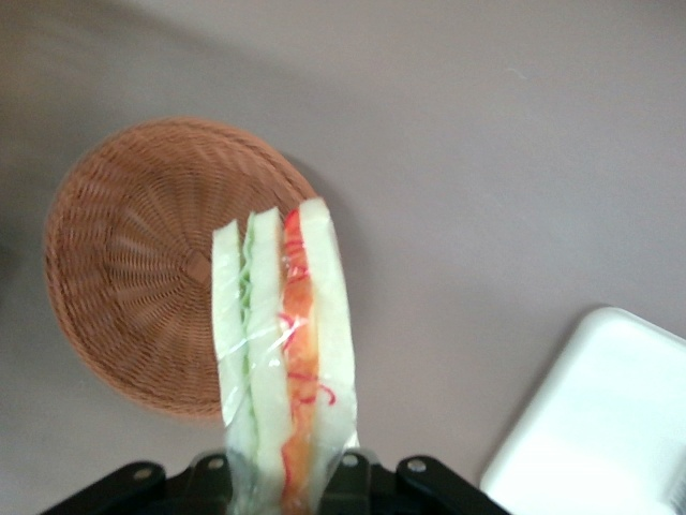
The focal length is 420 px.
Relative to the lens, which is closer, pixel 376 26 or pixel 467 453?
pixel 376 26

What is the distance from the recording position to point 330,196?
0.421 meters

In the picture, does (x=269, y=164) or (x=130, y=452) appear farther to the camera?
(x=130, y=452)

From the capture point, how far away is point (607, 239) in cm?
41.5

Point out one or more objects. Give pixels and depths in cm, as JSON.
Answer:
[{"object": "sandwich", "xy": [285, 344], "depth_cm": 12.1}, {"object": "round reddish-brown basket", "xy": [138, 267], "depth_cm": 41.7}]

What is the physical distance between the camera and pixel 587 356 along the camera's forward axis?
0.432 metres

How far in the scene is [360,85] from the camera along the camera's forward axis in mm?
404

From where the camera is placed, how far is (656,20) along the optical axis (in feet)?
1.259

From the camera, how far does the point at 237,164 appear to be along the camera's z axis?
15.20 inches

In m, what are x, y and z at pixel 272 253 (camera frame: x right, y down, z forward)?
(-0.024, -0.003, 0.136)

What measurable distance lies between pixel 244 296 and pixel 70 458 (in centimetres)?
49.5

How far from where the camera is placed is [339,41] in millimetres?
399

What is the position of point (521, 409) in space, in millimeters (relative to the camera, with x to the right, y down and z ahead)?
(189, 157, 445)

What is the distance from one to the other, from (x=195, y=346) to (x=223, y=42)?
303mm

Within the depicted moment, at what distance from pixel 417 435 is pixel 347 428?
1.224ft

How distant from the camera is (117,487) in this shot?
9.8 centimetres

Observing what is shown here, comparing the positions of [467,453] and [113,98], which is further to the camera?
[467,453]

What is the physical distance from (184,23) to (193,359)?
333 mm
